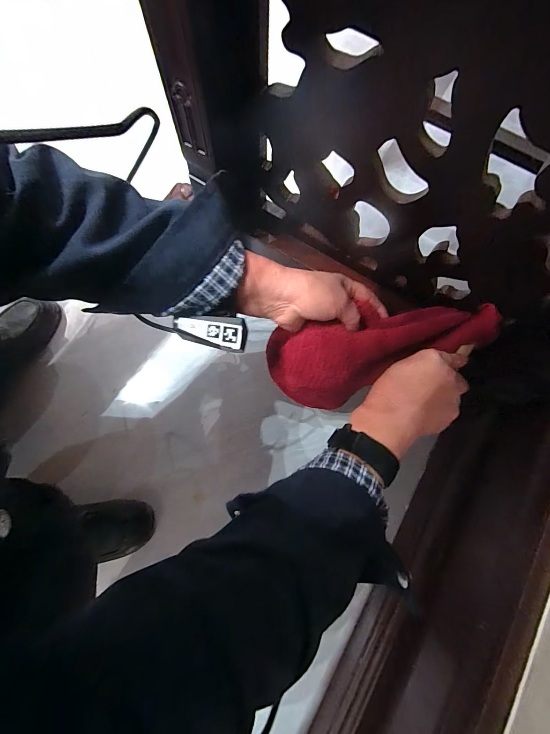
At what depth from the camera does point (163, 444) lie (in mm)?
564

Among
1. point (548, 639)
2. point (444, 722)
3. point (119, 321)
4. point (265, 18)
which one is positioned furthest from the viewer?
point (119, 321)

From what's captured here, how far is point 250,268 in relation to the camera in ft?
0.921

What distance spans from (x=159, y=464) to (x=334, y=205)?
0.496m

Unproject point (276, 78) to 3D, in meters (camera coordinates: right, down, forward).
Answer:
(0.001, -0.262, 0.281)

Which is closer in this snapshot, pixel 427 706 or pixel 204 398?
pixel 427 706

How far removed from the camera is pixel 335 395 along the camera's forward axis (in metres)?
0.408

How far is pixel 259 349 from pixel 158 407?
0.215 metres

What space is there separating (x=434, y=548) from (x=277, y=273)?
1.491ft

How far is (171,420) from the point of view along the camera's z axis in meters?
0.571

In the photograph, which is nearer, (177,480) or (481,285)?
(481,285)

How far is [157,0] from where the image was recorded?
0.729ft

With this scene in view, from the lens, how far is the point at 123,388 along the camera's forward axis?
572mm

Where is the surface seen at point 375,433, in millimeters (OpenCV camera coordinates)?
(90, 60, 276)

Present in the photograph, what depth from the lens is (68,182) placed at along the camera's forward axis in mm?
223

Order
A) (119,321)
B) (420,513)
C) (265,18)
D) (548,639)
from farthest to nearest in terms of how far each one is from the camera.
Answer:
1. (119,321)
2. (420,513)
3. (548,639)
4. (265,18)

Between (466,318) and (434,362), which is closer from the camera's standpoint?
(434,362)

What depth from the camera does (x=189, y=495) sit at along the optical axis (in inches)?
20.85

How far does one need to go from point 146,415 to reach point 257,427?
0.205 meters

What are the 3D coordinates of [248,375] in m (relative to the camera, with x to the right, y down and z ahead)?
(-0.049, 0.015, 0.581)

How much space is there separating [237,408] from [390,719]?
45.5 centimetres

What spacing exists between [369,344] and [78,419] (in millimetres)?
525

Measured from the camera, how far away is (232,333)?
0.291 m
